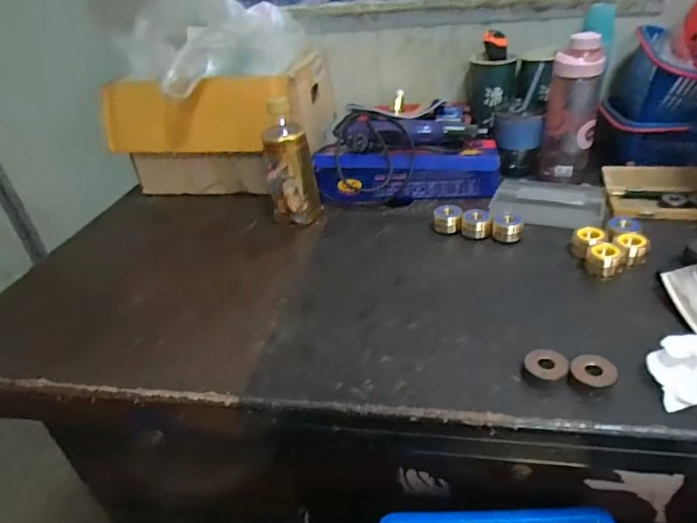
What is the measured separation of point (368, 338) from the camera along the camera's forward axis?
21.44 inches

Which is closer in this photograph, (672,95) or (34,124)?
(672,95)

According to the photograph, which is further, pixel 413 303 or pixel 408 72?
pixel 408 72

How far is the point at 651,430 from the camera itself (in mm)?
408

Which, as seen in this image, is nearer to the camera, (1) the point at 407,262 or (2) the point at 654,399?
(2) the point at 654,399

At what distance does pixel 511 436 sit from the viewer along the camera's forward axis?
43.4 cm

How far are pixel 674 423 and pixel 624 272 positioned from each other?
22.2cm

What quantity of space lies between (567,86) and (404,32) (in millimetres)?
304

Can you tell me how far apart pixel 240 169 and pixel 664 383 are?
0.668m

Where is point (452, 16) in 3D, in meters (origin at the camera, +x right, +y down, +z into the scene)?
(0.182, -0.422, 0.894)

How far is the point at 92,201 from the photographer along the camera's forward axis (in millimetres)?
1342

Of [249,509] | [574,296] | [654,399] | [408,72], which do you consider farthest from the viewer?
[408,72]

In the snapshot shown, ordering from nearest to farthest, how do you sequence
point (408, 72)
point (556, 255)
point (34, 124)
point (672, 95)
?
point (556, 255) < point (672, 95) < point (408, 72) < point (34, 124)

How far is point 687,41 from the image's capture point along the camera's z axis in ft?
2.379

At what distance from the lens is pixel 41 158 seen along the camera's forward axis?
1.255m

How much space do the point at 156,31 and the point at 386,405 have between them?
788 mm

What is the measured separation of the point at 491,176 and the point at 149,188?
0.587 metres

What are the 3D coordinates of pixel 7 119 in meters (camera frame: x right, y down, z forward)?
(-0.753, -0.312, 1.187)

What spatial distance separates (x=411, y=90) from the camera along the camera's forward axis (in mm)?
952

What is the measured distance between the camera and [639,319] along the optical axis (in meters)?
0.525

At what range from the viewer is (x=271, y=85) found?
29.89 inches

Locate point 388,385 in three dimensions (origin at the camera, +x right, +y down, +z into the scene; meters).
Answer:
(0.040, 0.122, 0.486)

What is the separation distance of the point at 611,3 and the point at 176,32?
72.7 centimetres
